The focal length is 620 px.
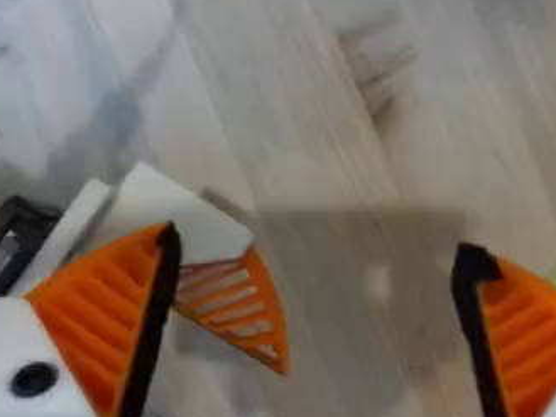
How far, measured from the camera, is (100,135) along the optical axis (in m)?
0.407

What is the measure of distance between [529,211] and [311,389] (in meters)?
0.188

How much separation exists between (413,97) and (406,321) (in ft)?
0.490

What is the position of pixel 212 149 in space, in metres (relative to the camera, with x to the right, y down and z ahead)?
(-0.043, -0.039, 0.407)

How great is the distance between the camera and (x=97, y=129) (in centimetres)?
40.7

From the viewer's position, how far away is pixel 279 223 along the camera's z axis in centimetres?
40.7

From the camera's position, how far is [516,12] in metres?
0.406

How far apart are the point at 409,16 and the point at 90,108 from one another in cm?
21.7

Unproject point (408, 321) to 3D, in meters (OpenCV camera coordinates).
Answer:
(0.087, 0.075, 0.407)

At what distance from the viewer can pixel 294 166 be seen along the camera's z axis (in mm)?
407

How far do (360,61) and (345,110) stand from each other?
0.034 m

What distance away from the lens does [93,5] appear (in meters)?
0.406

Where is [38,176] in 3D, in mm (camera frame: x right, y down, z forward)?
(-154, -21, 407)

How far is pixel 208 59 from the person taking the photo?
0.406 m

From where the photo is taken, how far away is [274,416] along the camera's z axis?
1.333 feet

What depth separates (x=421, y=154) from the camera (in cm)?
40.7

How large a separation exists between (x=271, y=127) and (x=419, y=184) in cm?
10.5

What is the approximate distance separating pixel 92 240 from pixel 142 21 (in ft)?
0.746
